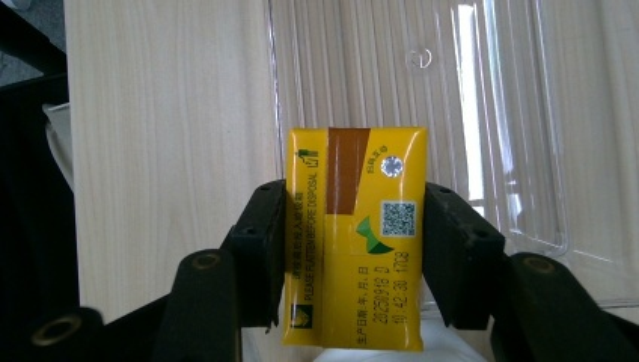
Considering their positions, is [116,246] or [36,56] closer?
[116,246]

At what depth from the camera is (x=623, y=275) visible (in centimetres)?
19.1

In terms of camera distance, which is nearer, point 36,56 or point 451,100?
point 451,100

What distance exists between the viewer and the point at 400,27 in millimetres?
207

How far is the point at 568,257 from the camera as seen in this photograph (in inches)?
7.62

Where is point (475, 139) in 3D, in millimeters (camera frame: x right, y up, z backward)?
(96, 25, -200)

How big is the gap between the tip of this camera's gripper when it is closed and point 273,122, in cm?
11.5

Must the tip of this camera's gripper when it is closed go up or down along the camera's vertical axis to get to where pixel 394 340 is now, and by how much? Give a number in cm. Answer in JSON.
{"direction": "down", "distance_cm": 3.2}

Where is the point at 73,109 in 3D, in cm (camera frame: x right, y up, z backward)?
(-16.9, 4.9, -22.3)

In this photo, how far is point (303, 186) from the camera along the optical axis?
0.271 feet

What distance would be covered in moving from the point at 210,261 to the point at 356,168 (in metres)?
0.039

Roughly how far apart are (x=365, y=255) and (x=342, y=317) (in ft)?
0.053

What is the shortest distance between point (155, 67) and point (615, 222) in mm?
304

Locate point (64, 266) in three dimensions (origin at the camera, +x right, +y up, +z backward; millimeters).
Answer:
(-228, -76, -291)

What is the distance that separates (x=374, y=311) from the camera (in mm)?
79

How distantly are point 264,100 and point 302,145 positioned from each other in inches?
5.50

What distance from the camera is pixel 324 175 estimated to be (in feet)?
0.267

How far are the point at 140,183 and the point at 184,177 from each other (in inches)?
1.20

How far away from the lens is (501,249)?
6.5cm

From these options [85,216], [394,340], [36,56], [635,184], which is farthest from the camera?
[36,56]

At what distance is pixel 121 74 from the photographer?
221 millimetres

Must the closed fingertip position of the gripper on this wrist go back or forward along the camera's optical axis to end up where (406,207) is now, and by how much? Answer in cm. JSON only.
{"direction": "back", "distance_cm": 3.3}

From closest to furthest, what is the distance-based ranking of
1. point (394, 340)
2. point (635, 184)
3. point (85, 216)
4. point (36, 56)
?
point (394, 340) < point (635, 184) < point (85, 216) < point (36, 56)

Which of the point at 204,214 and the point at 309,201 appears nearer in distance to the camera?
the point at 309,201

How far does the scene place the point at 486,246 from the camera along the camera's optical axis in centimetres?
6.5

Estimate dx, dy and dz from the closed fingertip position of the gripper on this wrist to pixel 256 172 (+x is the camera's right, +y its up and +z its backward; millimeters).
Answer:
(-49, 12, -98)

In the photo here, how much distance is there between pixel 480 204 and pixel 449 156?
3.4cm
